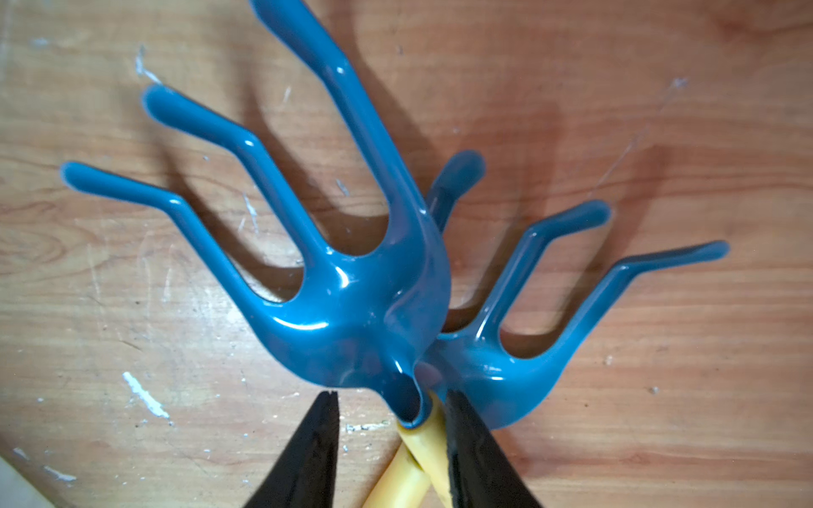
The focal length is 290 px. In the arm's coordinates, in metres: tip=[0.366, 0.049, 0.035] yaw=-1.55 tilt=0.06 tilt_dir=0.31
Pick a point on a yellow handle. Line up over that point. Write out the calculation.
Yellow handle: pixel (399, 491)
Going straight down, the gripper lands at: (399, 410)
Gap right in the picture ~ 0.001 m
Gap up in the picture ~ -0.065 m
Picture right, in the arm's axes = (cos(yaw), sin(yaw)) = (cos(-1.55), sin(-1.55)) = (0.021, -1.000)
Picture up, in the arm's axes = (-sin(yaw), cos(yaw)) = (1.000, 0.021)
Move = gap right * picture right + gap up * picture up = 0.001 * (0.021, -1.000) + (-0.065) * (1.000, 0.021) = (-0.065, -0.002) m
Target = tip + move = (0.366, 0.049) + (-0.065, -0.002) = (0.301, 0.047) m
Length of the move = sqrt((-0.065)**2 + (-0.002)**2) = 0.065 m
Lined up to begin with (within 0.02 m)? 0.065 >= 0.02, so no
